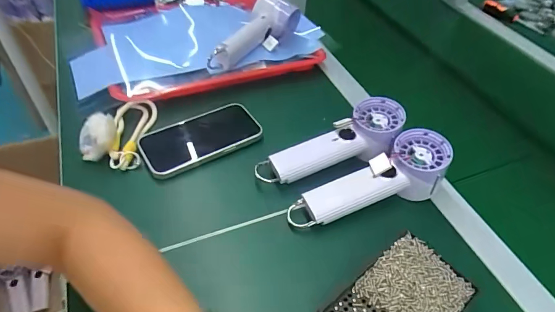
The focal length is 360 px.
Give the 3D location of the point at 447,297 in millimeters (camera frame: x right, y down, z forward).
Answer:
(157, 130, 327)

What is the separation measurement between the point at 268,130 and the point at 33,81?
2.780 ft

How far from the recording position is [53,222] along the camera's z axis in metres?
0.270

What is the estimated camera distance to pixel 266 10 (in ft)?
1.721

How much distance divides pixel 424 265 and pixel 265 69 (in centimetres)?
33.1

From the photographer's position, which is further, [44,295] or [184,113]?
[44,295]

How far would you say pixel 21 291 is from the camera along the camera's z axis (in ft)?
3.149

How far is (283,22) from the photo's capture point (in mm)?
545

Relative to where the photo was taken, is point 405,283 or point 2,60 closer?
point 405,283

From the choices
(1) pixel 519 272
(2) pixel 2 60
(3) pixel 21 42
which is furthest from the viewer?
(2) pixel 2 60

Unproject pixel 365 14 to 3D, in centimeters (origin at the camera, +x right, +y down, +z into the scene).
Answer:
(19.1, -30.8, 78.5)

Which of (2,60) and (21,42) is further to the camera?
(2,60)

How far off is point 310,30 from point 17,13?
46.25 inches

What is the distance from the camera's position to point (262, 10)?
20.73 inches

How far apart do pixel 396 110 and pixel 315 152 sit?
0.376 ft

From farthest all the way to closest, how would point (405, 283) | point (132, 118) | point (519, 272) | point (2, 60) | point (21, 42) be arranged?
point (2, 60) > point (21, 42) > point (132, 118) > point (519, 272) > point (405, 283)

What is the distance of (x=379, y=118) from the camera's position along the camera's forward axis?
44.1 cm

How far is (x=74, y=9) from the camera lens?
617mm

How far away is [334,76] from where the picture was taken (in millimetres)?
578

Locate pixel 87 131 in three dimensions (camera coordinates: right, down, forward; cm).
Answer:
(-21.2, -2.8, 41.3)

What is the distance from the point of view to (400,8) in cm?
79.2

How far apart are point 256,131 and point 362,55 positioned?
605 mm

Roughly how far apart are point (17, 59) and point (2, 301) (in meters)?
0.621
